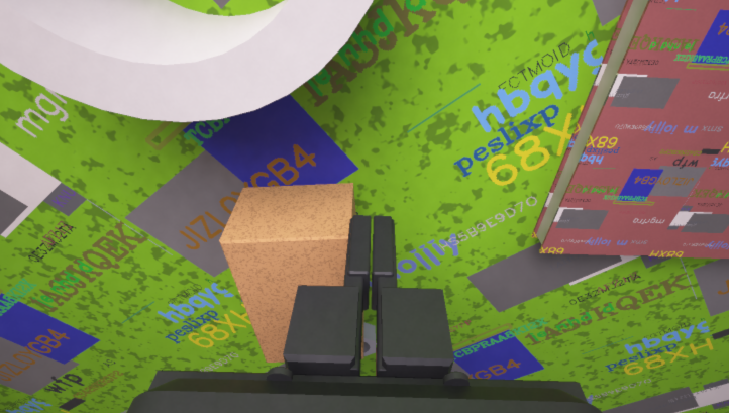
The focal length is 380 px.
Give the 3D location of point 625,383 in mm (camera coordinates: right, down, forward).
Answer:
(179, 121, 261)

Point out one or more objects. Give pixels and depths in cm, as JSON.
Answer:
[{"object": "book", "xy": [690, 119], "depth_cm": 12.9}, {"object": "box", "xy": [286, 251], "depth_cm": 13.7}]

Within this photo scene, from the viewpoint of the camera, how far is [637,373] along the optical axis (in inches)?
9.94

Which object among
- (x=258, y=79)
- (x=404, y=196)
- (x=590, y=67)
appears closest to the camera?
(x=258, y=79)

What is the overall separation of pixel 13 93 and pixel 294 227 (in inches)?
4.32

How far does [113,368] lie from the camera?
248 millimetres

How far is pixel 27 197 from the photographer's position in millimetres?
165

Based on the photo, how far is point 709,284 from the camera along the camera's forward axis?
0.20 meters

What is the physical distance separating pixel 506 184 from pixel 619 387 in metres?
0.21

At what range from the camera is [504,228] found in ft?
0.57

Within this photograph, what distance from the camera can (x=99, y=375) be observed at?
0.832ft

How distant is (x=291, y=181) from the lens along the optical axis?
0.521 ft

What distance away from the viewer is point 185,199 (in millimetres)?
165

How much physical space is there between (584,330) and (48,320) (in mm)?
305

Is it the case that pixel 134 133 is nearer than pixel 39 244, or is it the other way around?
pixel 134 133

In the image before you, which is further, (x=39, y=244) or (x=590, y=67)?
(x=39, y=244)

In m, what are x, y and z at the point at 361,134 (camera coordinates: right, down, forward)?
(-0.001, -0.028, 0.145)

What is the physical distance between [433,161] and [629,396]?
9.95 inches
